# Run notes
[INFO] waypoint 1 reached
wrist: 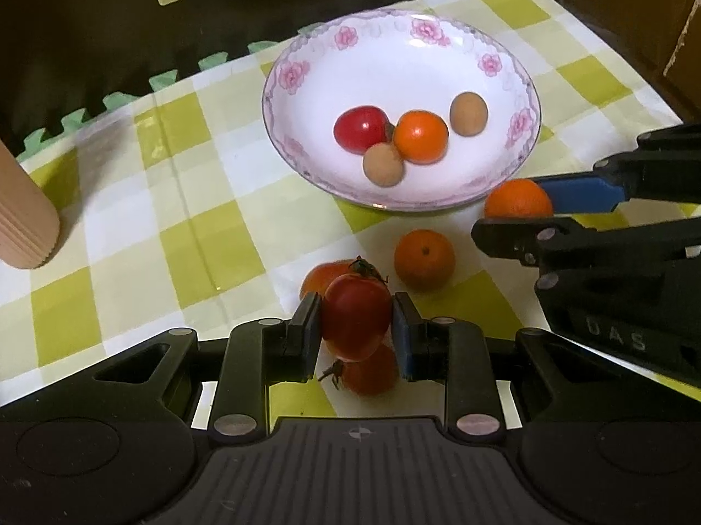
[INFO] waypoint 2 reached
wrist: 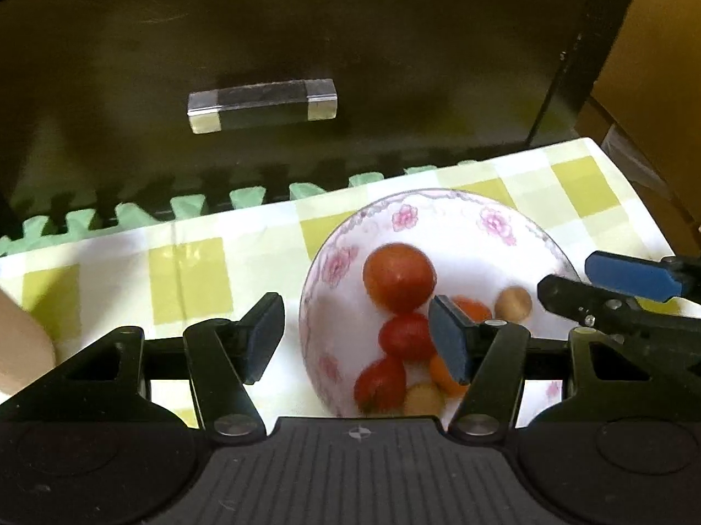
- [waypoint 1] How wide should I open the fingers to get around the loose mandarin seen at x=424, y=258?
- 0.033 m
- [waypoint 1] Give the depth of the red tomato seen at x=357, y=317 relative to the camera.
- 0.138 m, roughly.
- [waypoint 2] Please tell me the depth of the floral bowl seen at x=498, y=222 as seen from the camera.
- About 0.277 m from the camera.
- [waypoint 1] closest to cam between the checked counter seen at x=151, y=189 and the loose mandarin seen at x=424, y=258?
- The loose mandarin is closest.
